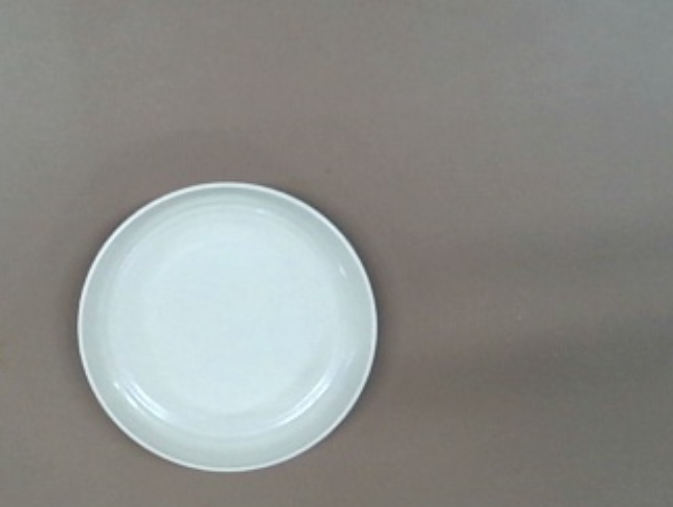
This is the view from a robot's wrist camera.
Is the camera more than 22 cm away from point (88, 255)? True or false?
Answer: True
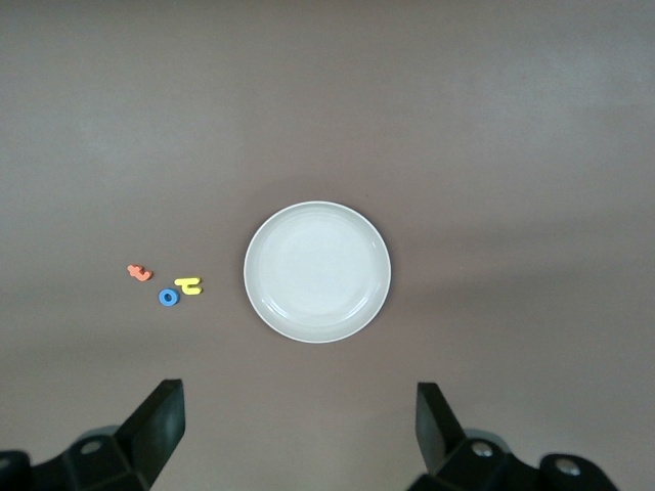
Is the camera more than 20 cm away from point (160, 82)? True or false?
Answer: True
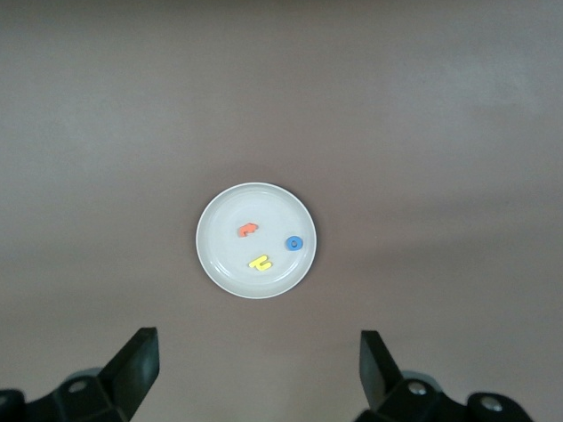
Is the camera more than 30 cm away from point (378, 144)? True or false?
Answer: True
